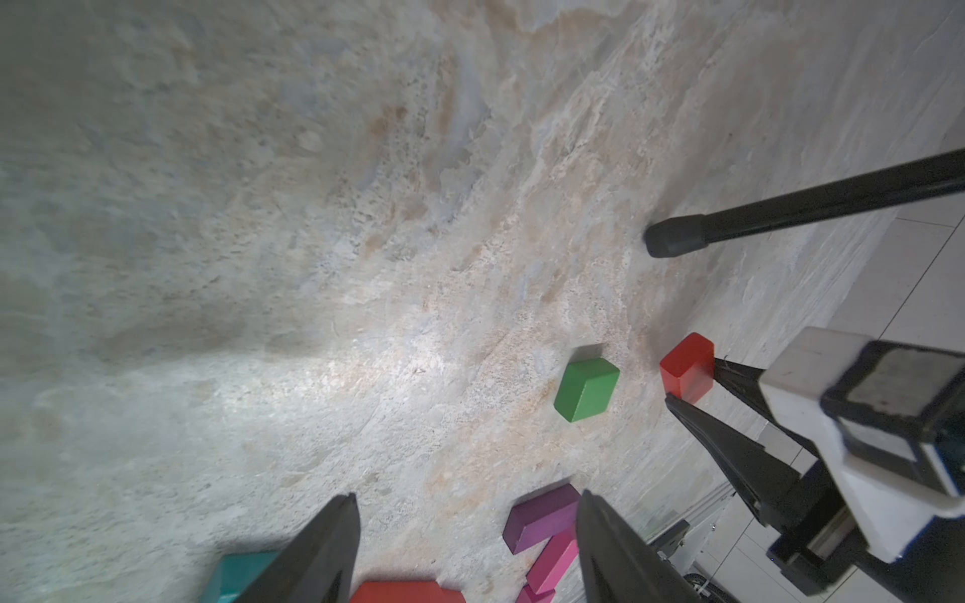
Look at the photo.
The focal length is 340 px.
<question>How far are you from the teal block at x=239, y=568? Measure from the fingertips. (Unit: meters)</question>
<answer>I estimate 0.102 m.</answer>
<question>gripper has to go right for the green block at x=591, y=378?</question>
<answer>yep</answer>
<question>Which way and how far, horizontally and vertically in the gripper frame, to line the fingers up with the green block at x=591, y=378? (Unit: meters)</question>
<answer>Go 0.067 m to the right and 0.025 m down.</answer>
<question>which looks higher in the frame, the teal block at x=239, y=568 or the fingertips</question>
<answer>The fingertips are higher in the frame.</answer>
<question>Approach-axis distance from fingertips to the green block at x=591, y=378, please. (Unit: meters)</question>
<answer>Approx. 0.088 m.</answer>
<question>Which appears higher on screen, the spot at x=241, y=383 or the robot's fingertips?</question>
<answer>In the picture, the spot at x=241, y=383 appears higher than the robot's fingertips.</answer>
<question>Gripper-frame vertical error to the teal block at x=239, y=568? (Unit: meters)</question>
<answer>The up/down move of the end effector in its own frame that lines it up with the teal block at x=239, y=568 is 0.050 m down.</answer>
